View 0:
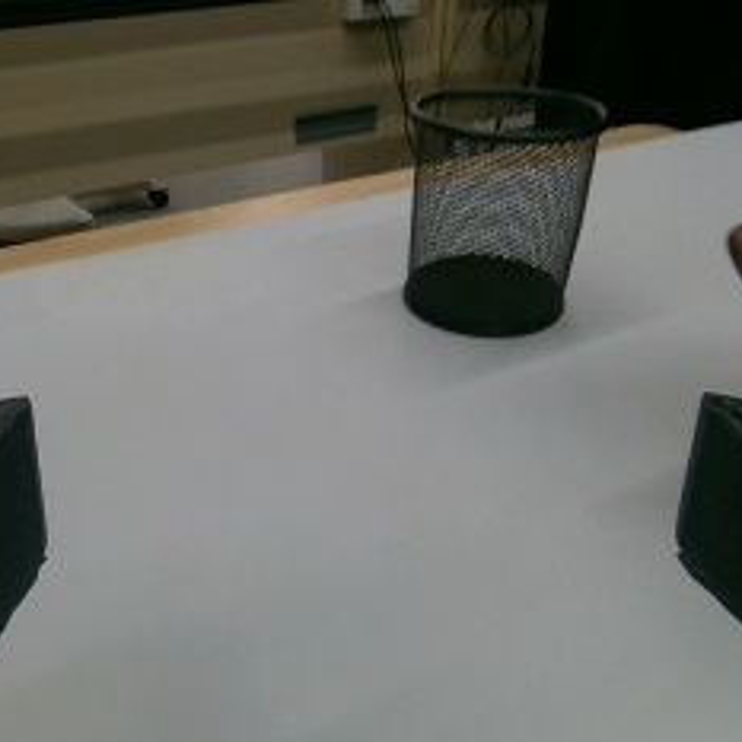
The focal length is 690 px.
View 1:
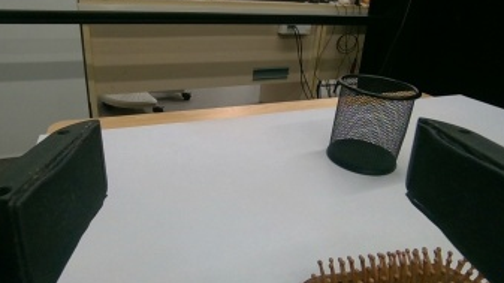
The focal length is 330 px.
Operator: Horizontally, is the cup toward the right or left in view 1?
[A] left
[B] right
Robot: B
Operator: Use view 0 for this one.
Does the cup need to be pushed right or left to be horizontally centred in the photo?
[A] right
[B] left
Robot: B
